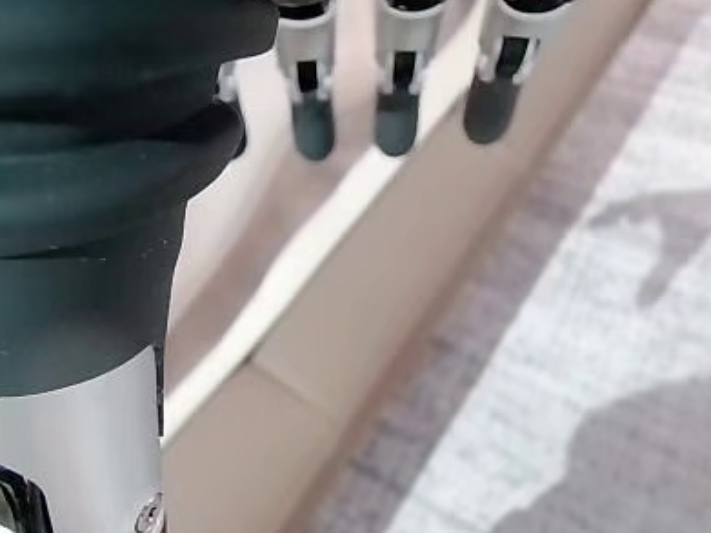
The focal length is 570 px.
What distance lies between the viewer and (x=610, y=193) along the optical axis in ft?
1.916

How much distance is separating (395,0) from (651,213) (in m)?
0.502

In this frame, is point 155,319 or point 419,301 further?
point 419,301

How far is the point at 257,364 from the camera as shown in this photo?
11.97 inches

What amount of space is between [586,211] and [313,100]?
0.468 m

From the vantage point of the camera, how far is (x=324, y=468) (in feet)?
0.962

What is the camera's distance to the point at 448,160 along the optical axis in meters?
0.372

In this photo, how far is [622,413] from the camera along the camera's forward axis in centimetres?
48.4

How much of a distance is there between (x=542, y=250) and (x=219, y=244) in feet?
1.198

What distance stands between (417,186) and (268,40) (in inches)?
11.55

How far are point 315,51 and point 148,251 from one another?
110 millimetres

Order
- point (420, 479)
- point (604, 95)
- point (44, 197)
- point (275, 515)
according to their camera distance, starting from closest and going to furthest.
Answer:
point (44, 197) → point (275, 515) → point (420, 479) → point (604, 95)

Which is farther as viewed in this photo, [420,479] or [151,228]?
[420,479]

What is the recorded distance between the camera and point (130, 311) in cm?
6.1

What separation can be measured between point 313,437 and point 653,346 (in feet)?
1.140

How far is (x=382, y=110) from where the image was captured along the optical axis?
18.1 cm

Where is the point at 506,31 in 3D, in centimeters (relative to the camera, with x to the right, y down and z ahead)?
(3.7, -5.7, 14.8)

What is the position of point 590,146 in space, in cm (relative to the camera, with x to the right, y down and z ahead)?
(23.7, -12.1, 61.3)

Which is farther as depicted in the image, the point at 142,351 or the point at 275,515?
the point at 275,515

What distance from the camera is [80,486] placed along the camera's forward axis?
0.217 feet

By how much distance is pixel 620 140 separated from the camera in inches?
24.16

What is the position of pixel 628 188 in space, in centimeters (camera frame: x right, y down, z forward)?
(26.2, -7.5, 58.5)

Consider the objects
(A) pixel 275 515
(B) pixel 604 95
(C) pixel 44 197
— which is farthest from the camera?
(B) pixel 604 95
